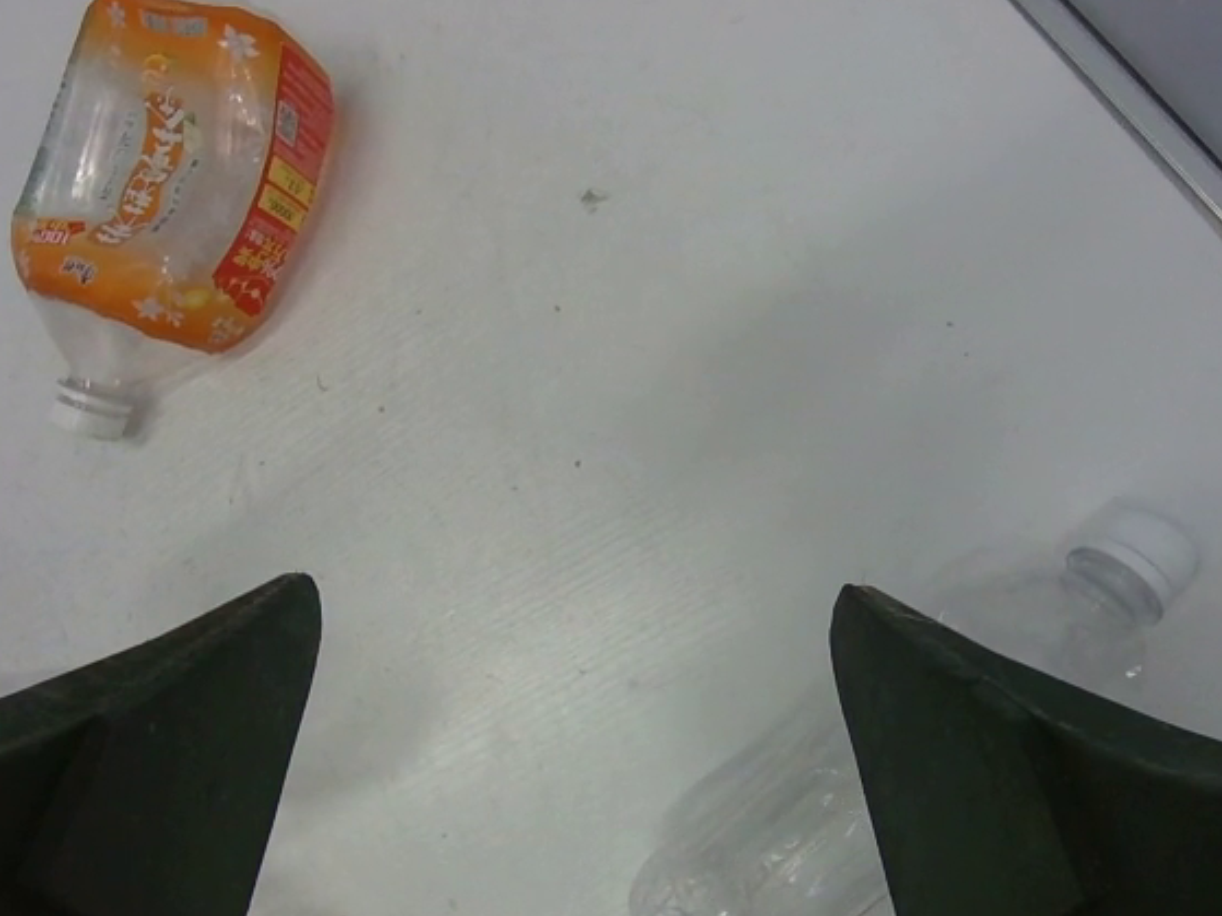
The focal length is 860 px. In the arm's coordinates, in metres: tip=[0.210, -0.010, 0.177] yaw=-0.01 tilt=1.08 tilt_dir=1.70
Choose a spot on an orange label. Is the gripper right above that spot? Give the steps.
Orange label: at (138, 250)
Going straight down, the gripper lands at: (700, 634)
Offset right in the picture ≈ -0.219 m
Offset up in the picture ≈ 0.153 m
Picture right, in the arm's axes = (cos(yaw), sin(yaw)) = (cos(-0.01), sin(-0.01)) = (1.000, -0.010)
Picture up, in the arm's axes = (-sin(yaw), cos(yaw)) = (0.010, 1.000)
Move = offset right · picture right + offset up · picture up = -0.219 · (1.000, -0.010) + 0.153 · (0.010, 1.000) = (-0.217, 0.155) m
Goal = tip + move = (0.210, -0.010) + (-0.217, 0.155) = (-0.007, 0.145) m
Length of the move = √((-0.217)² + 0.155²) = 0.267 m
Lined up (within 0.02 m)? 0.267 ≥ 0.02, so no
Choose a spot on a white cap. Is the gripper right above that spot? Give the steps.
White cap: at (88, 414)
Going straight down, the gripper lands at: (700, 634)
Offset right in the picture ≈ -0.262 m
Offset up in the picture ≈ 0.094 m
Picture right, in the arm's axes = (cos(yaw), sin(yaw)) = (cos(-0.01), sin(-0.01)) = (1.000, -0.010)
Picture up, in the arm's axes = (-sin(yaw), cos(yaw)) = (0.010, 1.000)
Move = offset right · picture right + offset up · picture up = -0.262 · (1.000, -0.010) + 0.094 · (0.010, 1.000) = (-0.261, 0.097) m
Goal = tip + move = (0.210, -0.010) + (-0.261, 0.097) = (-0.051, 0.087) m
Length of the move = √((-0.261)² + 0.097²) = 0.278 m
Lined up (within 0.02 m)? 0.278 ≥ 0.02, so no
